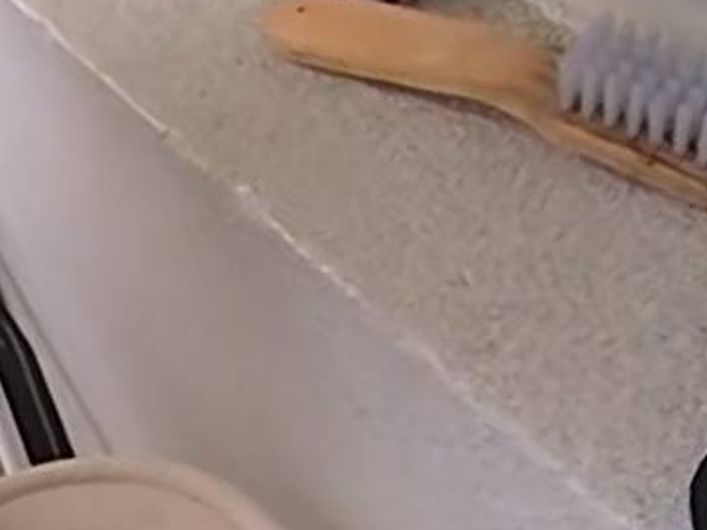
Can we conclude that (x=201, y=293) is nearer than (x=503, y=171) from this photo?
No

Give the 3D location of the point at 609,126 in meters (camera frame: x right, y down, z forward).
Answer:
(0.080, -0.042, 0.381)

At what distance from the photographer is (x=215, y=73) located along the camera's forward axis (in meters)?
0.463

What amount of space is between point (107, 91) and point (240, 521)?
6.91 inches

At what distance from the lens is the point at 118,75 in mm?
469

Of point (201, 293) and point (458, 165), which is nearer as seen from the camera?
point (458, 165)

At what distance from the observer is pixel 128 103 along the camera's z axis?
46.2cm

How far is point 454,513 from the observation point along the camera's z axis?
0.383 metres

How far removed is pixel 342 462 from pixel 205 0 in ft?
0.640

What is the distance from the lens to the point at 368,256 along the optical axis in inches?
14.87

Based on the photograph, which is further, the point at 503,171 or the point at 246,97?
the point at 246,97

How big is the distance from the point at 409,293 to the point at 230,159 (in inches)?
3.79

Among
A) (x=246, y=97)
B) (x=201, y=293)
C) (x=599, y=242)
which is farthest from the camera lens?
(x=201, y=293)

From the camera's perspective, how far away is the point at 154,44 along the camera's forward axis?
0.484m

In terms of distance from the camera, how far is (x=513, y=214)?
381 mm

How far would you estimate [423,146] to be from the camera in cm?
41.2

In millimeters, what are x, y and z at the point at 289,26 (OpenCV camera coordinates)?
(-24, -89, 464)

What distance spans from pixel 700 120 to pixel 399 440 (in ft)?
0.450

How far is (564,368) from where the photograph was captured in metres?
0.334

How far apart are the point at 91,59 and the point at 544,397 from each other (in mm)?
246

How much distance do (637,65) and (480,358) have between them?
0.333 ft

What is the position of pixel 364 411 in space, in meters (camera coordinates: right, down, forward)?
(0.004, 0.051, 0.411)

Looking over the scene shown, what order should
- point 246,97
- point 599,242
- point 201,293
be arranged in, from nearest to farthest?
point 599,242 → point 246,97 → point 201,293
